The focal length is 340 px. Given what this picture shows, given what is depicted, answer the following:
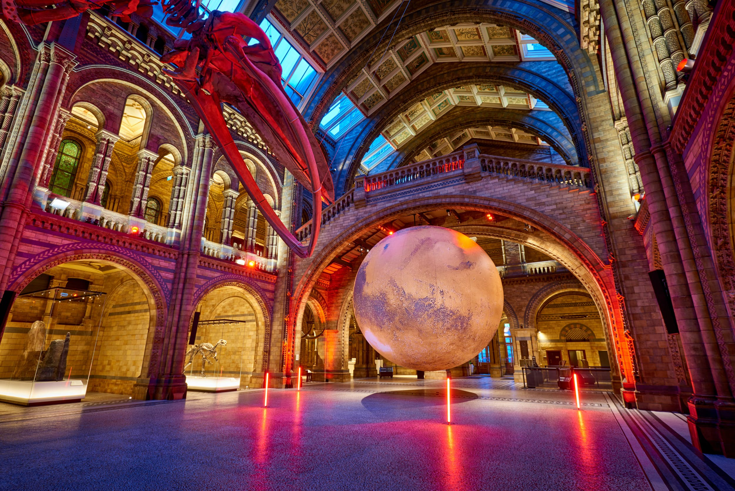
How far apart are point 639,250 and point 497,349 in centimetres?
1448

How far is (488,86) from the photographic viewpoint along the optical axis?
66.6 ft

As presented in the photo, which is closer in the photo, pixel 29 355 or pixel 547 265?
pixel 29 355

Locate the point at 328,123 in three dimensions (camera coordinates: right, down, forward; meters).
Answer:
(-2.39, -7.54, 21.00)

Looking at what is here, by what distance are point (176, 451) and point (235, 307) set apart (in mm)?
12623

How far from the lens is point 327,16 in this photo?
661 inches

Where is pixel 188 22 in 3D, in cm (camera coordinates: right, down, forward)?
(-359, -445, 679)

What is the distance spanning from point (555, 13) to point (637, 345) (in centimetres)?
1246

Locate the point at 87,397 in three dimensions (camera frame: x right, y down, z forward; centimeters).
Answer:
(-888, 482, 1075)

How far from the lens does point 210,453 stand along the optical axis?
156 inches

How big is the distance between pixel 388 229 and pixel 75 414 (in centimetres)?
1242

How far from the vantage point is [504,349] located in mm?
22422

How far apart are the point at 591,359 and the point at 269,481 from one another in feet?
77.9

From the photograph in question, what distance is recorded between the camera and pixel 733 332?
173 inches

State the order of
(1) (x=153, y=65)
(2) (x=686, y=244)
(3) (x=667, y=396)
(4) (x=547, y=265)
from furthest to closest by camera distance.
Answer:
(4) (x=547, y=265) → (1) (x=153, y=65) → (3) (x=667, y=396) → (2) (x=686, y=244)

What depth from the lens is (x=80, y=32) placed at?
1031cm

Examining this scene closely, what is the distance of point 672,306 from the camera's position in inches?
204

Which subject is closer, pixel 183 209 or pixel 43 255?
pixel 43 255

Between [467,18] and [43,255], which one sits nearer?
[43,255]

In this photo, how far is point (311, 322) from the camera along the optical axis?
75.2ft

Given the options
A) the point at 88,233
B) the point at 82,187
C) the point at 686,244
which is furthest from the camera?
the point at 82,187

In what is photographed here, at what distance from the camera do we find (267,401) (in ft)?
28.6

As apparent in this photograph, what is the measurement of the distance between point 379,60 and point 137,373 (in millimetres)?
18641
